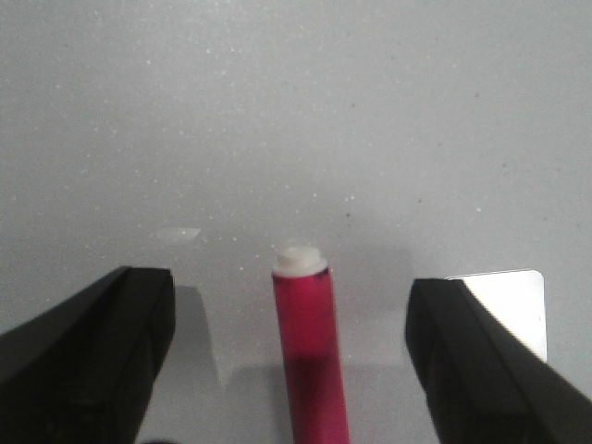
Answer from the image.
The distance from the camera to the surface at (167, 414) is 131 millimeters.
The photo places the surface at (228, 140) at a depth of 127 millimeters.
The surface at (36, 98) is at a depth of 125 millimeters.
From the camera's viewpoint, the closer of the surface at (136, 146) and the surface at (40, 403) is the surface at (40, 403).
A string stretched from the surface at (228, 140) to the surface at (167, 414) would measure 80 millimeters.
